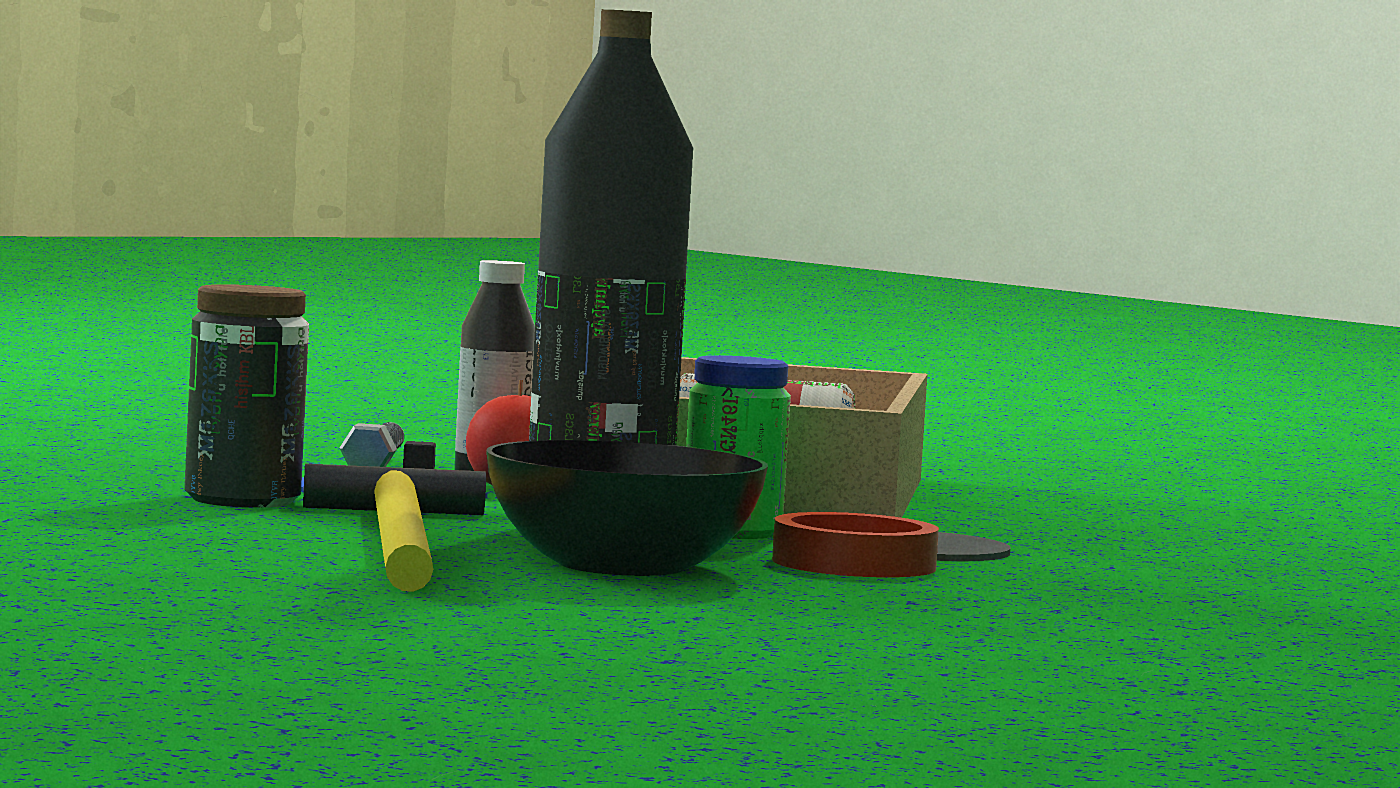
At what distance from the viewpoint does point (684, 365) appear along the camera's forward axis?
250.8cm

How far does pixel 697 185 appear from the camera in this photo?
17.327ft

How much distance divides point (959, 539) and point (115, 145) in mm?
2813

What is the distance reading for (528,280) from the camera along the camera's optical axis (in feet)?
14.409

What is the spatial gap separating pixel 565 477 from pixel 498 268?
18.29 inches

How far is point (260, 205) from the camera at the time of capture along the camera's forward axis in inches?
196.07

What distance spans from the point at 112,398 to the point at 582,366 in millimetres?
754

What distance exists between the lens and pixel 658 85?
2101 millimetres

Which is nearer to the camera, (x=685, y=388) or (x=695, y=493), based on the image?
(x=695, y=493)

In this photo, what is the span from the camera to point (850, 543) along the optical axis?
201.4 cm

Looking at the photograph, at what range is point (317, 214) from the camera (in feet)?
16.594

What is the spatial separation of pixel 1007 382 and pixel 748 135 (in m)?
1.919

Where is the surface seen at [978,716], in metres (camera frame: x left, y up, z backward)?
(-0.125, -0.145, -1.600)

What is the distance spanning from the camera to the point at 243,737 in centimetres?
145.7

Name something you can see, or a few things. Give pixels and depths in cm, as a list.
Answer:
- block (419, 455): 236.7 cm
- bolt (372, 444): 235.5 cm

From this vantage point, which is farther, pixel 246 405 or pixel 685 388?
pixel 685 388

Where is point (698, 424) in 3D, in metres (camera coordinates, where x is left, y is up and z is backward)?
(0.001, -0.018, -2.144)
